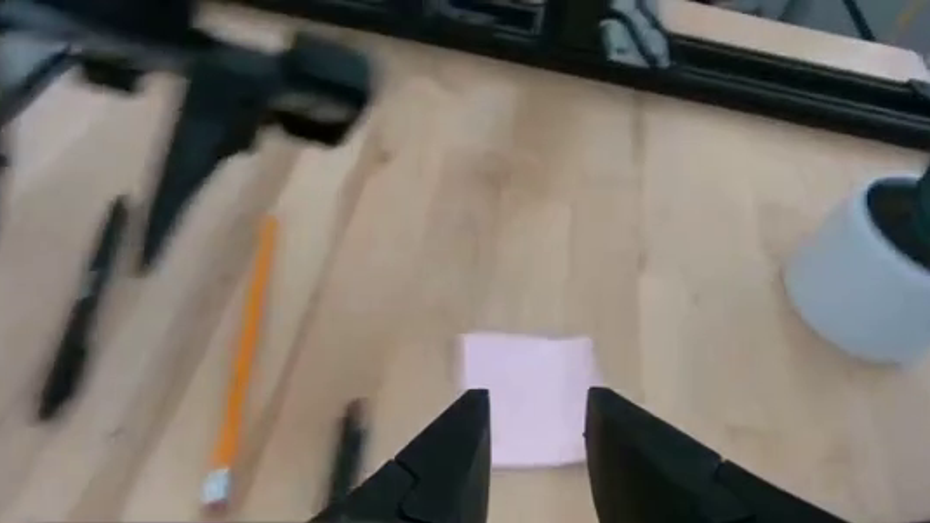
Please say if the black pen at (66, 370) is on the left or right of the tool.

Left

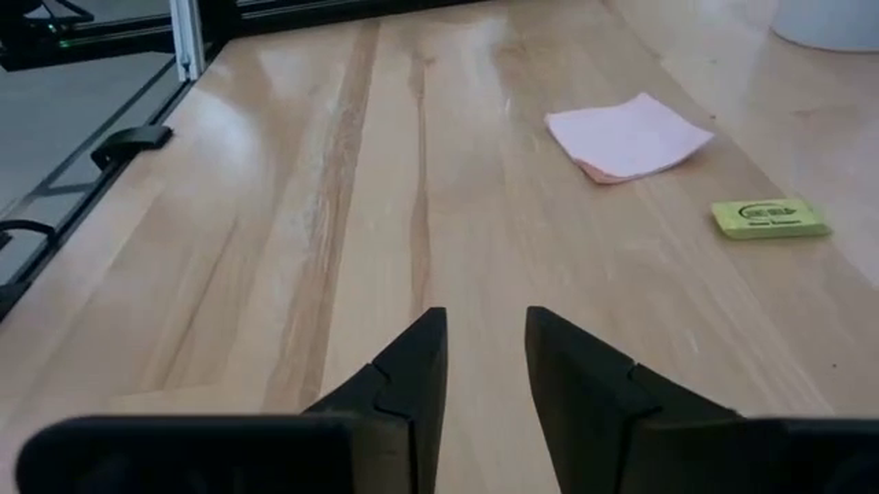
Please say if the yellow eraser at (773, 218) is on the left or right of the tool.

Right

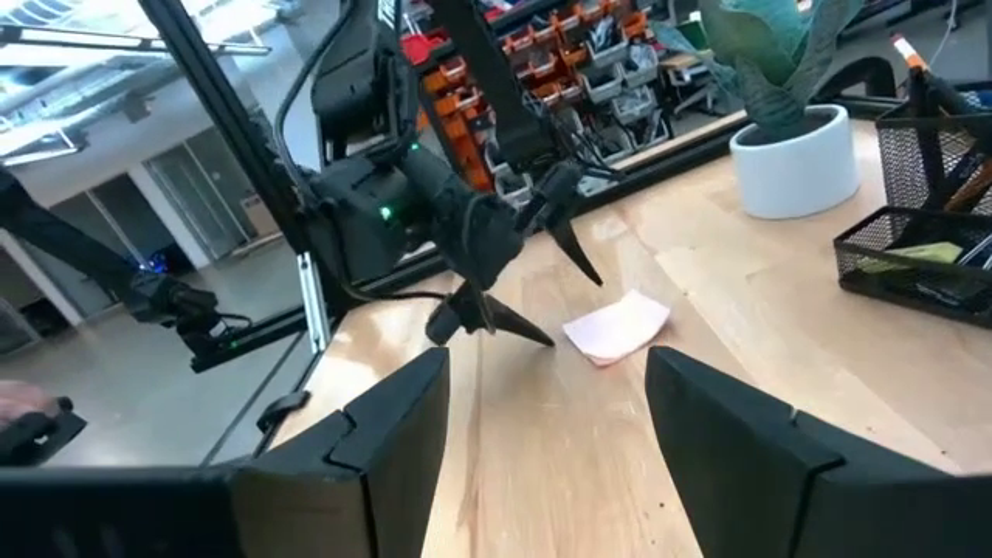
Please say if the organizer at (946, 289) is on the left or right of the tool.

Right

